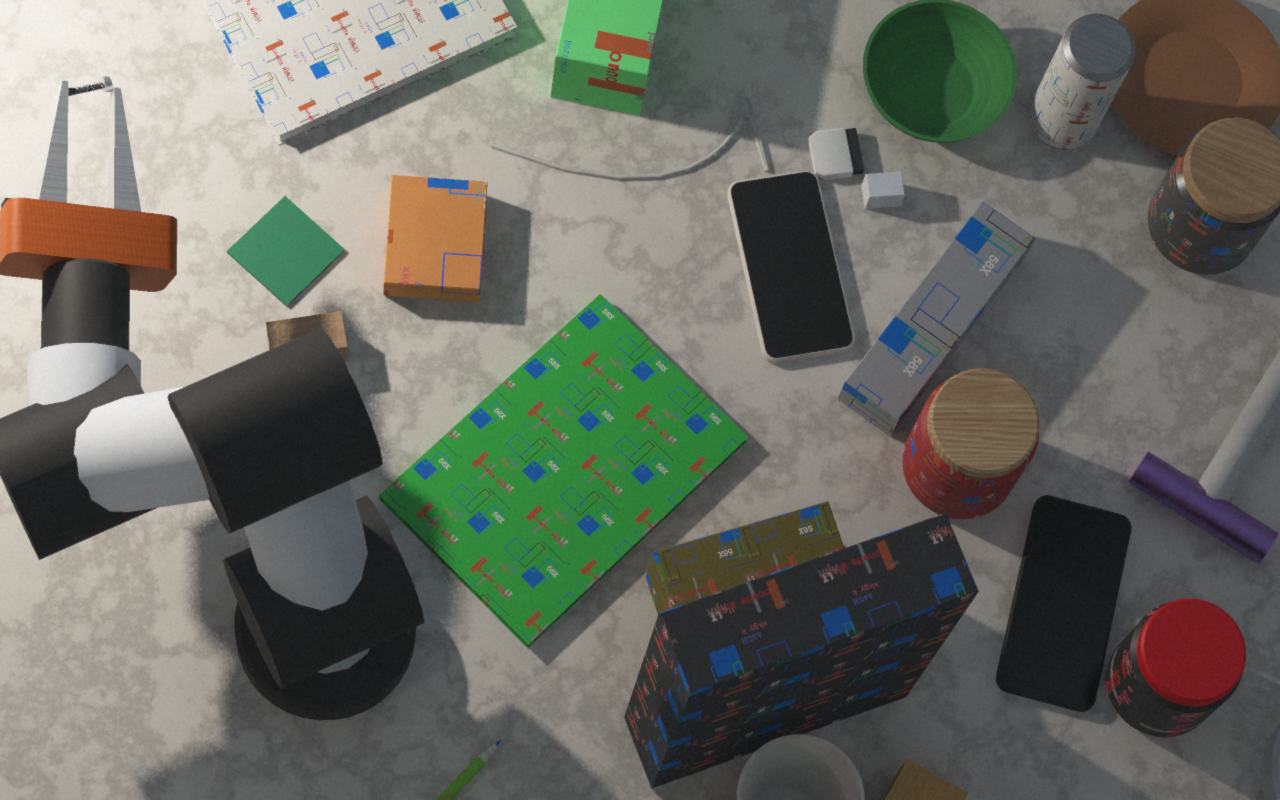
Q1. Checking: how far is the plate at (1196, 69) from my camera right now, in meters? Reply in plain English.
A1. Depth: 2.44 metres.

Q2. How far does the camera sit from the spot at pixel (902, 510), in meters? Reply in plain English.
A2. That's 2.32 metres.

Q3. Now find how far the plate at (1196, 69) is from the jar at (1217, 197). [meters] Reply in plain English.
A3. Best guess: 0.19 metres.

Q4. How far away from the viewer does the can at (1081, 81) sit, in meters? Reply in plain English.
A4. Maybe 2.30 metres.

Q5. Could you estimate how far the book at (563, 469) is from the camera, in meters? Reply in plain English.
A5. It's 2.30 metres away.

Q6. Can you estimate how far the can at (1081, 81) is from the spot at pixel (292, 103), in meters? Reply in plain English.
A6. Around 0.58 metres.

Q7. Depth of the jar at (1217, 197) from the viewer, in meters? Reply in plain English.
A7. I'd estimate 2.29 metres.

Q8. Let me know the depth of the spot at pixel (86, 643). [meters] Reply in plain English.
A8. Roughly 2.24 metres from the viewpoint.

